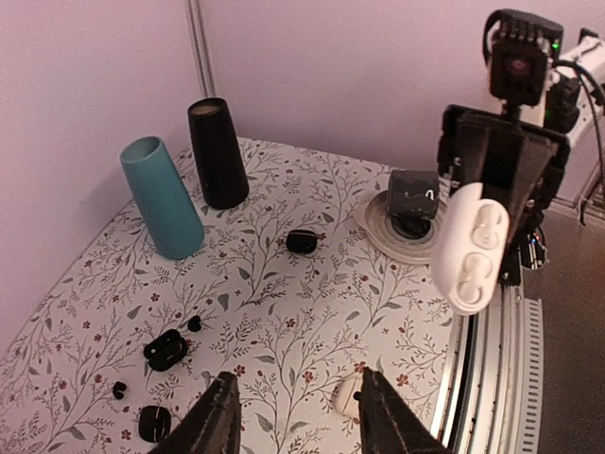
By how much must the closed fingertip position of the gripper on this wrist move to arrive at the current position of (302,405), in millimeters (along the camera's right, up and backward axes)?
(4, -189, -286)

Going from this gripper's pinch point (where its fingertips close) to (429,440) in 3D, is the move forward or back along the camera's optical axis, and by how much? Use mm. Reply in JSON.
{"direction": "back", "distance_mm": 39}

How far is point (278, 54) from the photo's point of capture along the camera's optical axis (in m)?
0.690

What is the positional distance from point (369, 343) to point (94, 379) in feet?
1.413

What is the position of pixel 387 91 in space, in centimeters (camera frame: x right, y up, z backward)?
(19.3, 28.9, -65.5)

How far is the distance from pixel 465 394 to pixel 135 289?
558 mm

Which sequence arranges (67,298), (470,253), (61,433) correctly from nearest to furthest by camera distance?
(470,253)
(61,433)
(67,298)

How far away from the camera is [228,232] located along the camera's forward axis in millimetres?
602

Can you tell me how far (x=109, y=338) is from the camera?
17.56 inches

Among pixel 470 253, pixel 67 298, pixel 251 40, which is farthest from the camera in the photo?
pixel 251 40

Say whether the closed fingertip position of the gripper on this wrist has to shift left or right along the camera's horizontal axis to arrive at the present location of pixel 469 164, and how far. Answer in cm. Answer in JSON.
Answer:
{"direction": "right", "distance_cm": 10.6}

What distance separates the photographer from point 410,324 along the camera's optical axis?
454mm

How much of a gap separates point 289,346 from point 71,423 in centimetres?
37.0

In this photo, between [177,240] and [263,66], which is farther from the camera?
[263,66]

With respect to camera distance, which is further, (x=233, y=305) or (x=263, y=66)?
(x=263, y=66)

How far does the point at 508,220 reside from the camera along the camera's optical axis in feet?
0.502

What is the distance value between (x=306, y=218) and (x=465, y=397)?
1.375ft

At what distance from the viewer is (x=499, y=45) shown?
0.448 ft

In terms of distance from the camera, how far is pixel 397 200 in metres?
0.551

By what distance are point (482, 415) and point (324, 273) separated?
0.336 meters

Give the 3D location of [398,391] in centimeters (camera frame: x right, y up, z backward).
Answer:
(13.4, -22.9, -38.4)

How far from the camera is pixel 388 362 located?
416mm

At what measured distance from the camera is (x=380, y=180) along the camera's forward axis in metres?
0.692

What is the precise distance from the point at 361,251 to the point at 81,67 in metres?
0.626

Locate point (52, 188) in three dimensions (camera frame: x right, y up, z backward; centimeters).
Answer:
(-46.0, 6.3, -47.8)

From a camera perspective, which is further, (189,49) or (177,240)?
(189,49)

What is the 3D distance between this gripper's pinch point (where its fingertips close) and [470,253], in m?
0.105
